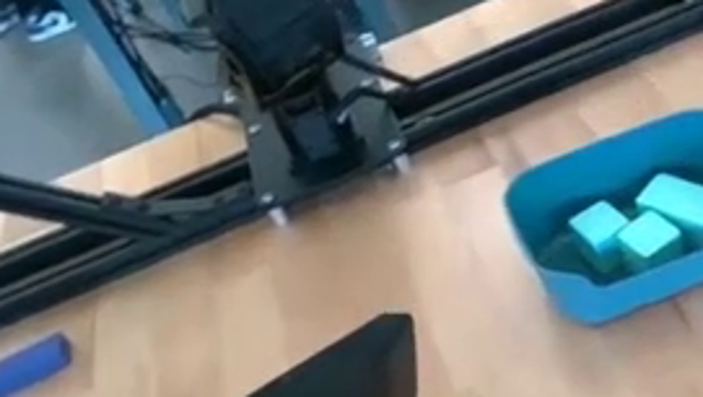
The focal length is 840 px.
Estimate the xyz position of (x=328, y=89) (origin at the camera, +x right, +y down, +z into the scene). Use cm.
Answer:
(-1.4, -8.5, 67.3)

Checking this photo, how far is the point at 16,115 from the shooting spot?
274.1cm

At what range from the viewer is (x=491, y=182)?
0.63 m

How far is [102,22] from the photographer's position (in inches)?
74.53

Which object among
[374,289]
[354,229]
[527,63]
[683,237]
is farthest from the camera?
[527,63]

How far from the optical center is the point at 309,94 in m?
0.67

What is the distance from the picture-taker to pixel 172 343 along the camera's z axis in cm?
62.5

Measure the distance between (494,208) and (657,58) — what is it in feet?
0.66

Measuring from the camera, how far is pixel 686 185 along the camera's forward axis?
501 mm

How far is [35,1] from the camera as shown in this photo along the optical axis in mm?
3181

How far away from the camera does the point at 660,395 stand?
438 mm

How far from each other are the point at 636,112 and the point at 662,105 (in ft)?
0.07

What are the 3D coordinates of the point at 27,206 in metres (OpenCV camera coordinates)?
(-0.227, 0.006, 0.662)

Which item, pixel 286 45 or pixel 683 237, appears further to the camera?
pixel 286 45

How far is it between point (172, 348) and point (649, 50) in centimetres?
44.0

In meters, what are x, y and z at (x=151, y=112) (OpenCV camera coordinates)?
(-0.435, -0.193, 2.031)

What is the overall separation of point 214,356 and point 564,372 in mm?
248

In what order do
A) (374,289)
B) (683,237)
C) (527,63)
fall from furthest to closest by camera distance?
1. (527,63)
2. (374,289)
3. (683,237)

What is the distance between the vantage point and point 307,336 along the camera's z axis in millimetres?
580

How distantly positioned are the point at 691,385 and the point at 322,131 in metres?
0.35

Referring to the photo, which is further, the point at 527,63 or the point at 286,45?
the point at 527,63

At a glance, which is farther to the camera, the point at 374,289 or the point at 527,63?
the point at 527,63

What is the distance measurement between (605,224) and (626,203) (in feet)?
0.13
